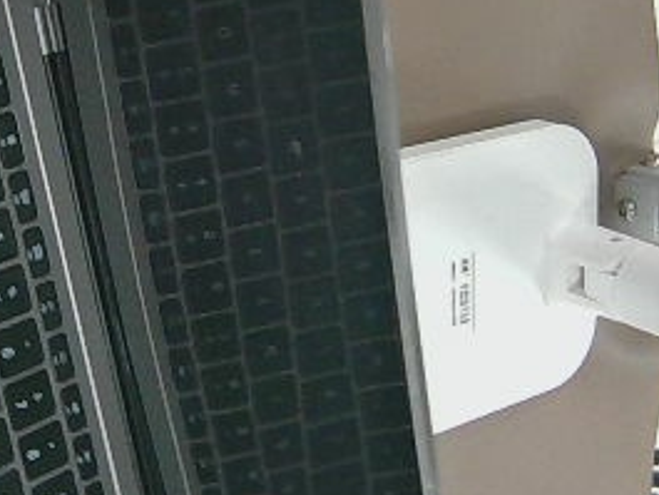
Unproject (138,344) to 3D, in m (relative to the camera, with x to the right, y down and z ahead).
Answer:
(-0.067, 0.034, 0.400)

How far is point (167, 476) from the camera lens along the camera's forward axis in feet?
1.381

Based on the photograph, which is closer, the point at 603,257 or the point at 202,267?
the point at 202,267

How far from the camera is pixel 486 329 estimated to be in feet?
1.612

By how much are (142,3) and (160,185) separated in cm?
6.0

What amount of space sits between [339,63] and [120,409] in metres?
0.178

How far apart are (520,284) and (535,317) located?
20mm

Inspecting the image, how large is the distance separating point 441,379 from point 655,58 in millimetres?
186

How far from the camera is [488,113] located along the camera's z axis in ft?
1.610

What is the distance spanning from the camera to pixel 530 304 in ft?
1.649

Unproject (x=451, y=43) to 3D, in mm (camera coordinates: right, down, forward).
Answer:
(49, -83, 470)

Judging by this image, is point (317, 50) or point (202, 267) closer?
point (317, 50)

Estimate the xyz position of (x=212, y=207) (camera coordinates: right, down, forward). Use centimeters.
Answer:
(-3.6, -1.2, 35.5)

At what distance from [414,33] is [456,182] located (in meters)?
0.061

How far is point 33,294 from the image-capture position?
37.6 cm

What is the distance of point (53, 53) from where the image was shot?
1.181 ft

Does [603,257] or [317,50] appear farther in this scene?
[603,257]

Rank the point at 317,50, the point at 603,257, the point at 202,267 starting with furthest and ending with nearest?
the point at 603,257, the point at 202,267, the point at 317,50

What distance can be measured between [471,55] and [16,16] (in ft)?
0.662

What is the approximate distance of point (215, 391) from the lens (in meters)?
0.387

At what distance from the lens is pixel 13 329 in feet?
1.225

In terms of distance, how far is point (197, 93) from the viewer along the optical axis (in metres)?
0.338

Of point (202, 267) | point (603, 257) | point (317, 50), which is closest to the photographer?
point (317, 50)
